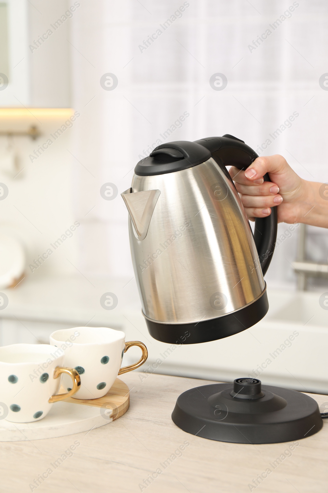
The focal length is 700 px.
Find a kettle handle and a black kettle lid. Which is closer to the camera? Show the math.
Kettle handle: at (242, 161), depth ≈ 85.9 cm
Black kettle lid: at (172, 158), depth ≈ 77.6 cm
Depths: 77.6 < 85.9
Closer: black kettle lid
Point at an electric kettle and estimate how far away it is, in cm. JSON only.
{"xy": [197, 242], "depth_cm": 76.0}
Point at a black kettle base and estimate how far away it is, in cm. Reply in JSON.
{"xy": [247, 413], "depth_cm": 75.9}
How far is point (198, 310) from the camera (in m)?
0.756
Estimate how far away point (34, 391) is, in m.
0.751
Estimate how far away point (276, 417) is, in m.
0.756
